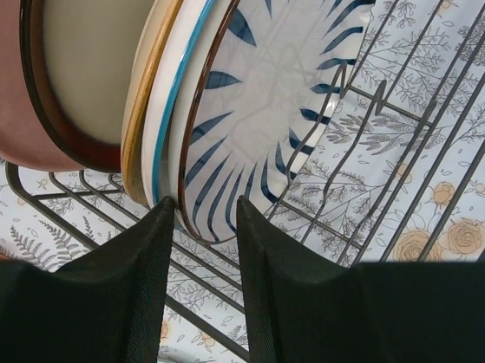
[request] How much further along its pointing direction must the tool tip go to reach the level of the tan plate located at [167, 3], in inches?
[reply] 1.2 inches.
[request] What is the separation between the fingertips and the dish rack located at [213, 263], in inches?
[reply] 6.6 inches.
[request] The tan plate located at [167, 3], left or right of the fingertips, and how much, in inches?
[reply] Left by 0.5 inches.
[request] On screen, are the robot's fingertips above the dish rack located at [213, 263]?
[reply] Yes.
